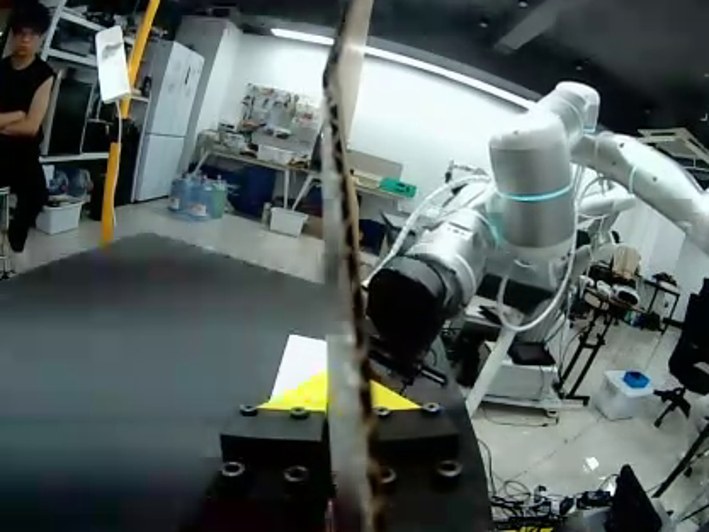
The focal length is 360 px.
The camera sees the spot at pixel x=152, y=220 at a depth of three hundred thirteen centimetres.
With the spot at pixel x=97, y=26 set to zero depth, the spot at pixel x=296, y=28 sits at two hundred six centimetres.
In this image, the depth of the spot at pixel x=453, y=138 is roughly four hundred sixty-two centimetres.
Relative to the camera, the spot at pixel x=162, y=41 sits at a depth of two hundred ninety-nine centimetres.
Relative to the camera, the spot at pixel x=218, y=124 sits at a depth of four hundred fifty-one centimetres.
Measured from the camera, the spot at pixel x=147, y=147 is three hundred thirty-two centimetres away.
